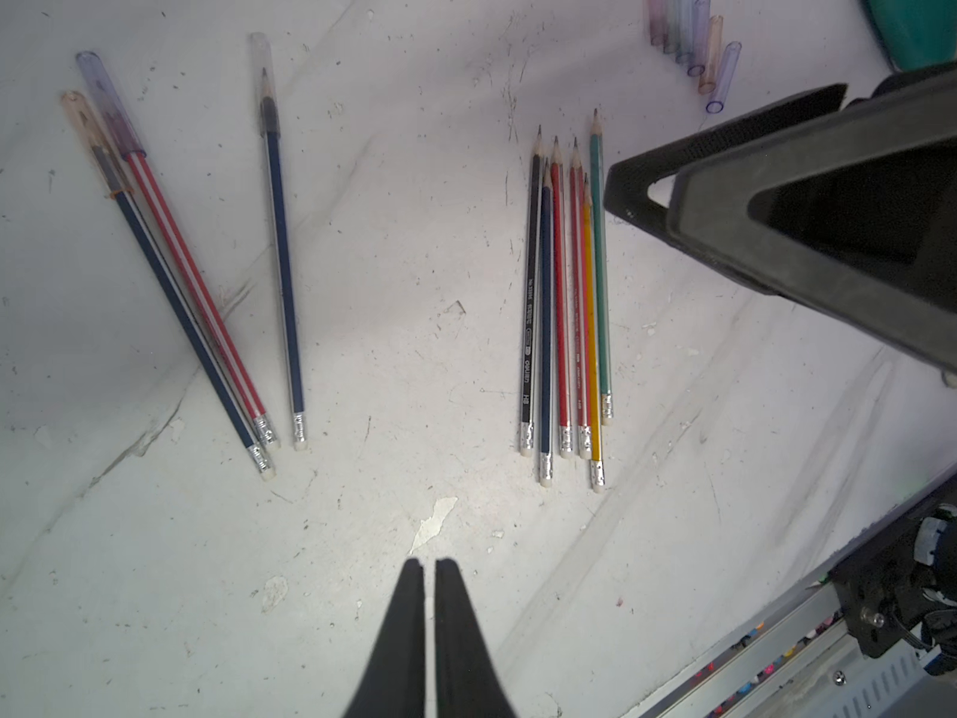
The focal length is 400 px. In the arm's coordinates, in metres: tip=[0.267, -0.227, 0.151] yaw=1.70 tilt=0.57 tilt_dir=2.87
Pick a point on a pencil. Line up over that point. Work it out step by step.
Pencil: at (76, 108)
Spot straight below the gripper: (380, 464)
Offset right in the image ≈ -0.145 m
Offset up in the image ≈ 0.166 m
Image right, in the arm's axes = (cos(yaw), sin(yaw)) = (cos(1.70), sin(1.70)) = (-0.129, 0.992)
Image up, in the arm's axes = (-sin(yaw), cos(yaw)) = (-0.992, -0.129)
Move = offset right × image right + offset up × image up = -0.145 × (-0.129, 0.992) + 0.166 × (-0.992, -0.129) = (-0.146, -0.165) m
New position = tip + move = (0.267, -0.227) + (-0.146, -0.165) = (0.121, -0.392) m
Length of the move = √((-0.146)² + (-0.165)²) = 0.220 m
Lined up before moving (within 0.02 m)? 0.220 ≥ 0.02, so no
